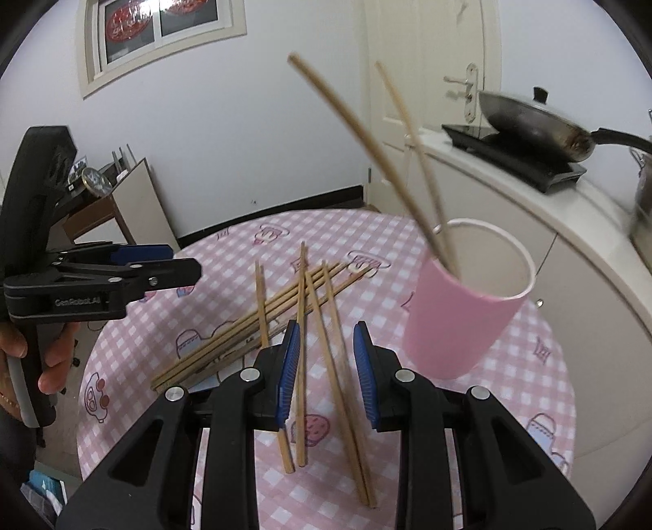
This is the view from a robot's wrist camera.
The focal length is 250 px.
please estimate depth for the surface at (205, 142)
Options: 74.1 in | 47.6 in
47.6 in
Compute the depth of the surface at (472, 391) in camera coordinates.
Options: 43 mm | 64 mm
64 mm
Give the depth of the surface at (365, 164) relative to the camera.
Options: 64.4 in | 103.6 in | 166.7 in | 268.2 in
64.4 in
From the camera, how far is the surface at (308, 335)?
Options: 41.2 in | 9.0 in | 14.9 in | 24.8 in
9.0 in
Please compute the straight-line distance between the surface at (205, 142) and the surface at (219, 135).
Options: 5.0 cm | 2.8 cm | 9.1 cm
9.1 cm
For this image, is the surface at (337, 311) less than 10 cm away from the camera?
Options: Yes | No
No
